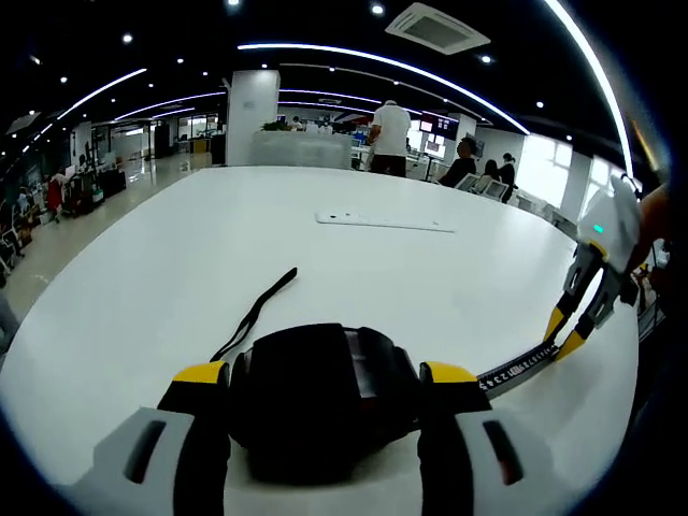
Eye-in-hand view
[INFO] the black tape measure located at 323,392 z-depth: 6.2cm
[INFO] depth of the spot at 255,199: 45.4cm
[INFO] camera distance difference the spot at 167,212 vs the spot at 471,369: 21.2cm
[INFO] d(the black tape measure located at 323,392, the thin black strap located at 255,312): 14.0cm
[INFO] nearer of the spot at 238,291 and the spot at 432,162: the spot at 238,291
[INFO] distance camera to the thin black strap located at 255,312: 18.5cm
[INFO] range to the spot at 462,180: 246.4cm
[INFO] Distance (the spot at 432,162, the spot at 471,369): 361.4cm
